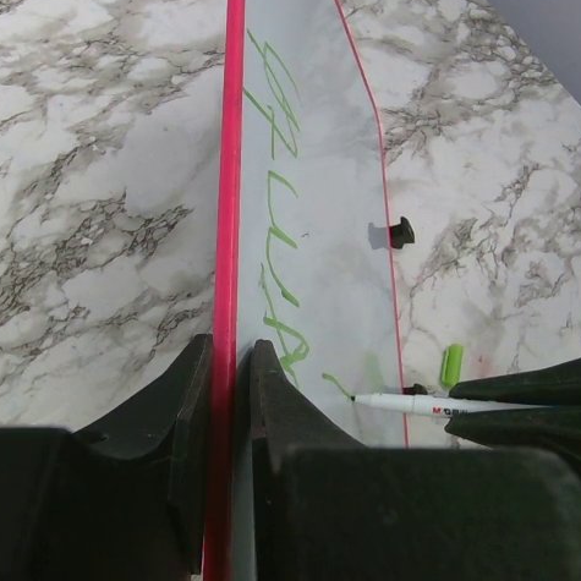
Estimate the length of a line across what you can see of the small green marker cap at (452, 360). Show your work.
Physical size ≈ 4.1 cm
Endpoints: (449, 388), (454, 344)
Size in the image = √((454 - 449)² + (388 - 344)²) = 44 px
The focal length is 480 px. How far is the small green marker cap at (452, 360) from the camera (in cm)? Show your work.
Depth = focal length · physical size / size in the image = 480 · 4.1 / 44 = 44.7 cm
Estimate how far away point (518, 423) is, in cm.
19.8
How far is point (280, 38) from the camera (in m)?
0.22
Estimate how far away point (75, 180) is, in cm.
38.4
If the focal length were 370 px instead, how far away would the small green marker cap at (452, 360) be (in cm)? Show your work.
Depth = focal length · physical size / size in the image = 370 · 4.1 / 44 = 34.5 cm
